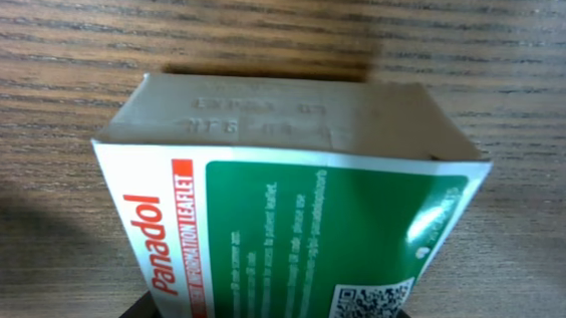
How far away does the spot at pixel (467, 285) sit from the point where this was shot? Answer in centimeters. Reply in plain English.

Seen from the camera, the spot at pixel (467, 285) lies at a depth of 11.7 cm.

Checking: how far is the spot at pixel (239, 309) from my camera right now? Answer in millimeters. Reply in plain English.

The camera is separated from the spot at pixel (239, 309) by 62 mm.

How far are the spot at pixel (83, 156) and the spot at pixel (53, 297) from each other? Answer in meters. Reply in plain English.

As the crow flies, the spot at pixel (83, 156) to the spot at pixel (53, 297) is 0.065 m.

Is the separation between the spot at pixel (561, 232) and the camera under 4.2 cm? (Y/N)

N.

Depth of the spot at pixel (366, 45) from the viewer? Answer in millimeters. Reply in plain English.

The spot at pixel (366, 45) is at a depth of 63 mm.

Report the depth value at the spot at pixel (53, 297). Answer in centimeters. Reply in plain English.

The spot at pixel (53, 297) is at a depth of 10.5 cm.

